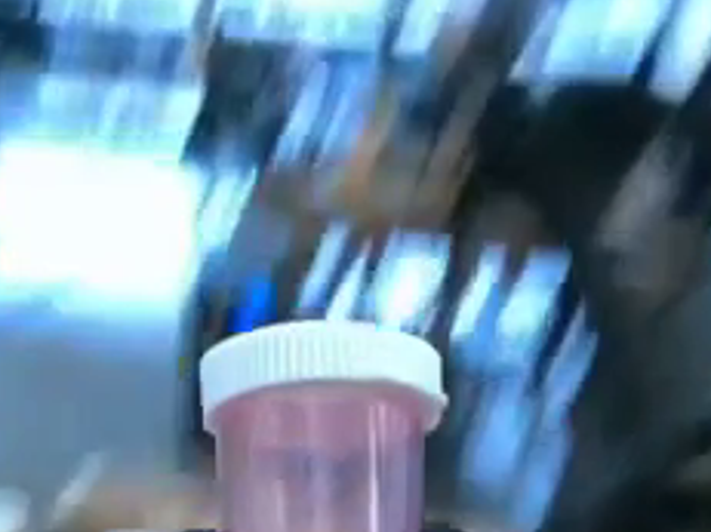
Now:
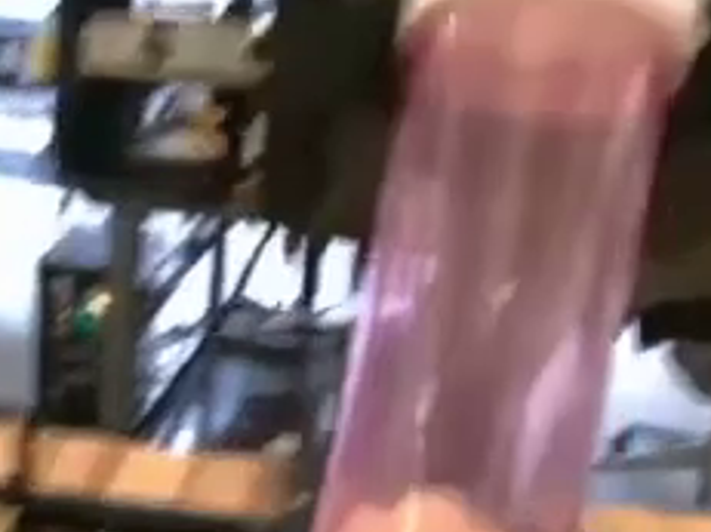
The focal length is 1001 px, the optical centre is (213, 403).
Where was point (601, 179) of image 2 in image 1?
moved
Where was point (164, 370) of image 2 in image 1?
hidden
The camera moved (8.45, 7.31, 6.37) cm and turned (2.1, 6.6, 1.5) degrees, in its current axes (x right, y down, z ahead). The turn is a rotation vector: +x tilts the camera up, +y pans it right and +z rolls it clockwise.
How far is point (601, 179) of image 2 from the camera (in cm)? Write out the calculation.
In image 1: it moved, so can't triangulate
Depth ≈ 8.2 cm
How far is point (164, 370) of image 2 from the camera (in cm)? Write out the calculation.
In image 1: hidden, so can't triangulate
Depth ≈ 260.1 cm
